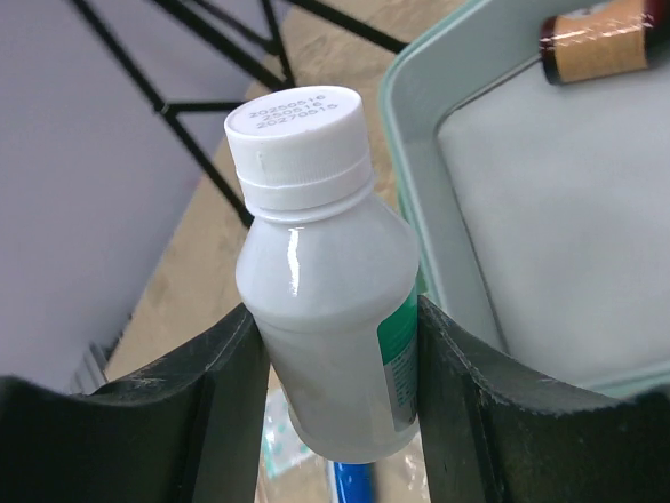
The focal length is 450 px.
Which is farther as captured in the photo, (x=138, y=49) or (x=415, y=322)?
(x=138, y=49)

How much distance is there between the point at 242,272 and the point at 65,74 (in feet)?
1.860

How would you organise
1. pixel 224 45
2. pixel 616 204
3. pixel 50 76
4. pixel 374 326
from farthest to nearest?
1. pixel 50 76
2. pixel 224 45
3. pixel 616 204
4. pixel 374 326

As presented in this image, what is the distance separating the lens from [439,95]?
1.150ft

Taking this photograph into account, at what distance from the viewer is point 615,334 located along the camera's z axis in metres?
0.249

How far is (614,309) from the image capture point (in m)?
0.253

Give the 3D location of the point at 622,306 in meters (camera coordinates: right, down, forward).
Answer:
(0.164, 0.032, 0.251)

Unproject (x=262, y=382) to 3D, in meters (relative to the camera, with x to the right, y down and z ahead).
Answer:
(-0.019, 0.034, 0.118)

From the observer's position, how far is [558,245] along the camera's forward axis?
284 millimetres

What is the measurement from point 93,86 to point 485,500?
63.4 cm

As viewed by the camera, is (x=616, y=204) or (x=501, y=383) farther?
(x=616, y=204)

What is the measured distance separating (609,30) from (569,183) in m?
0.093

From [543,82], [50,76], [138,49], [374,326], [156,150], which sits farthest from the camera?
[156,150]

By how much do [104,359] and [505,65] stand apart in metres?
0.646

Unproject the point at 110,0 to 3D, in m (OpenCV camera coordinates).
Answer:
(-0.268, -0.300, 0.536)

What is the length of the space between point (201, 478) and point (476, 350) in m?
0.057

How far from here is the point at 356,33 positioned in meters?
0.390

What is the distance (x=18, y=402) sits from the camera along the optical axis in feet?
0.122

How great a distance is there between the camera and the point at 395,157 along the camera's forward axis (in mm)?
296

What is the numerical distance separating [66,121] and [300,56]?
11.75 inches

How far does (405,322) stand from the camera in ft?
0.357

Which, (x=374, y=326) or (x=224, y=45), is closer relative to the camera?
(x=374, y=326)

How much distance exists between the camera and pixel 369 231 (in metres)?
0.098
